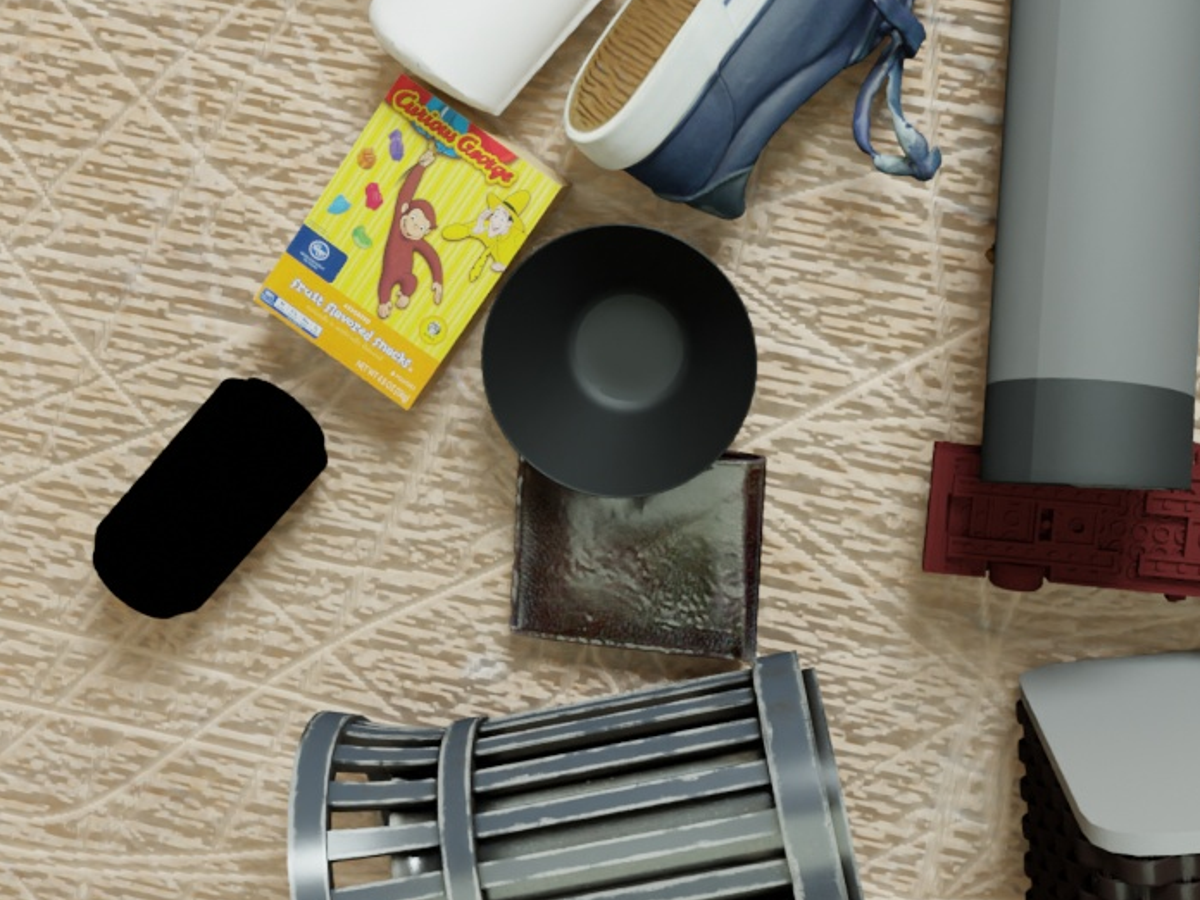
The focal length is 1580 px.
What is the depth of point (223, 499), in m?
0.724
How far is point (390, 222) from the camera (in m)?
0.719
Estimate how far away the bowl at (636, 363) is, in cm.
73.0
